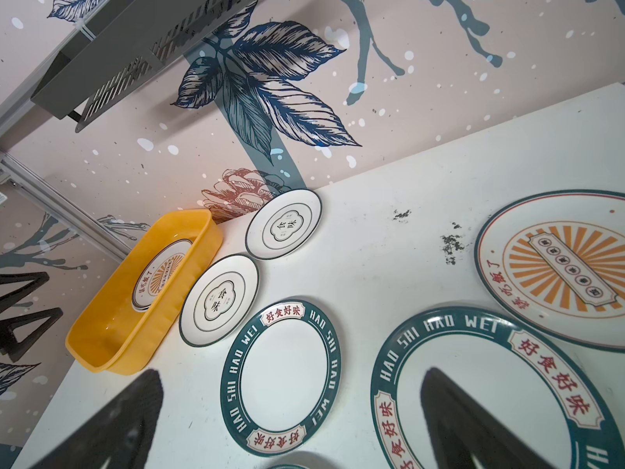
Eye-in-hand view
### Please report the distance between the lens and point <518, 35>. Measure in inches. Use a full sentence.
Looking through the camera, point <518, 35> is about 16.0 in away.

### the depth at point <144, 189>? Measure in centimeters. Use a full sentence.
In this image, the depth of point <144, 189> is roughly 63.9 cm.

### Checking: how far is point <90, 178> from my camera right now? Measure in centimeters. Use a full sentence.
The camera is separated from point <90, 178> by 62.2 cm.

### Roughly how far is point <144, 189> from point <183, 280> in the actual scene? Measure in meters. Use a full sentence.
The direct distance between point <144, 189> and point <183, 280> works out to 0.287 m.

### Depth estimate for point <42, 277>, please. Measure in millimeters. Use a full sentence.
From the lens, point <42, 277> is about 348 mm away.

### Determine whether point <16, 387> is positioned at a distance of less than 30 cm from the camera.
No.

